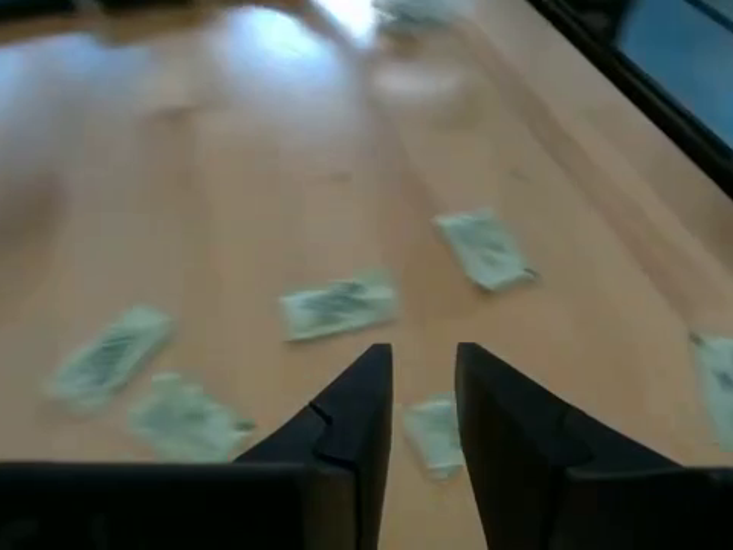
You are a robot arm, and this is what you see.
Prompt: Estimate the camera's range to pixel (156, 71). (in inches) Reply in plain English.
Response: 15.6 in.

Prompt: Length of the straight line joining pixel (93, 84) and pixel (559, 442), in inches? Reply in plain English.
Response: Just about 17.2 in.

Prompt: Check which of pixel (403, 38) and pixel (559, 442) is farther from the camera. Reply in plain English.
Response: Pixel (403, 38) is more distant.

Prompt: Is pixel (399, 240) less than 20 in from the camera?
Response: Yes.

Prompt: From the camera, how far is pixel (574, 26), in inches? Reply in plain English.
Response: Looks like 16.2 in.

